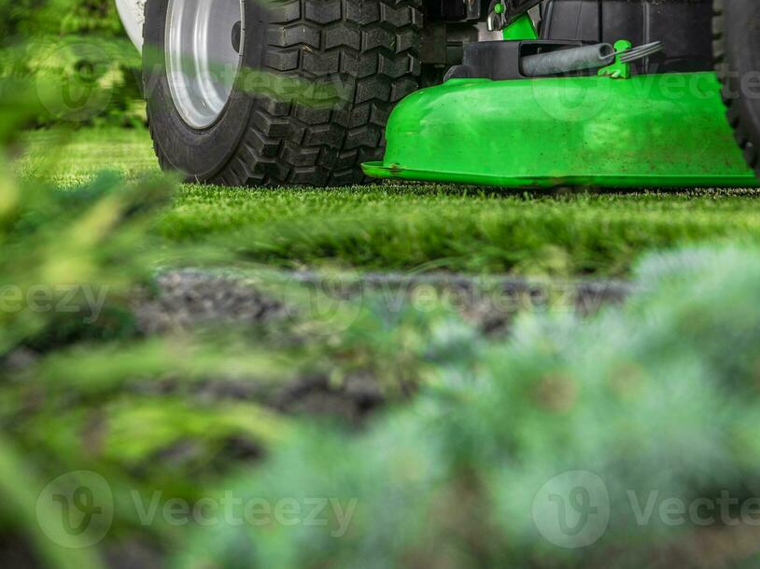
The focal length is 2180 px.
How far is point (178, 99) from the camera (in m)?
3.022
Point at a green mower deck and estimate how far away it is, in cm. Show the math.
Location: (568, 134)
Opposite edges: (389, 134), (732, 137)
Size in the image = √((732 - 389)² + (137 - 134)²) = 343 px
Physical size ≈ 39.6 cm
Depth = focal length × physical size / size in the image = 2180 × 39.6 / 343 = 251.7 cm
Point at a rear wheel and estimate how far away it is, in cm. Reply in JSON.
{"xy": [279, 21], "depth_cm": 273.6}
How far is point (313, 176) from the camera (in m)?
2.802
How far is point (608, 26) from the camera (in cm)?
264.3
